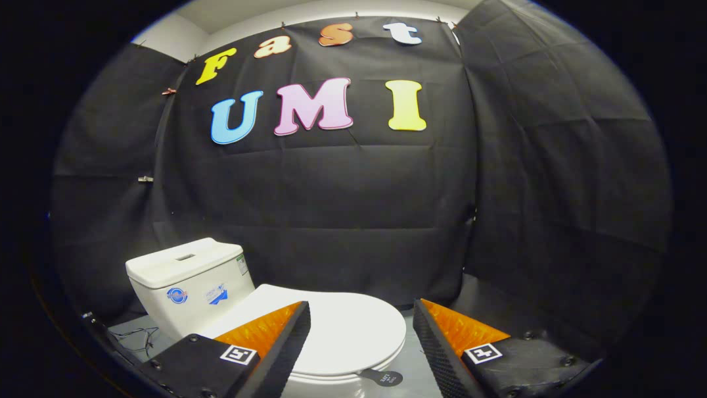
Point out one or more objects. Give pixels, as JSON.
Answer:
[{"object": "small dark round tag", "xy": [381, 377]}]

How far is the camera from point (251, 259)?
0.999 metres

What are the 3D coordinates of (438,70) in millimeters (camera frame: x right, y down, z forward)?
(440, -807, 861)

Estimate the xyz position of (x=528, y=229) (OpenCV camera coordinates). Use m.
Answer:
(0.651, 0.120, 0.579)

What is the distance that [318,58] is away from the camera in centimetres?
90.5

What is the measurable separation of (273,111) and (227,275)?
2.863 feet

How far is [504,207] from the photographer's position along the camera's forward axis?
2.325 feet

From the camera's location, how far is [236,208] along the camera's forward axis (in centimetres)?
98.1

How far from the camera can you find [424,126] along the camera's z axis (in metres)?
0.885

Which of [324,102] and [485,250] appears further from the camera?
[324,102]

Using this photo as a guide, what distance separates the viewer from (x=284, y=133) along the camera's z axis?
936mm

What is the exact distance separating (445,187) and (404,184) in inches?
7.55

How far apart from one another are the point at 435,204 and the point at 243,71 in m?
1.420

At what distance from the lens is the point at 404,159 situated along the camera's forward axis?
2.961ft

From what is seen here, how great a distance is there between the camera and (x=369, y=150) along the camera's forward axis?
911mm

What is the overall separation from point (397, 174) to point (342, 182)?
24.5cm

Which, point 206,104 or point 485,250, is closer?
point 485,250
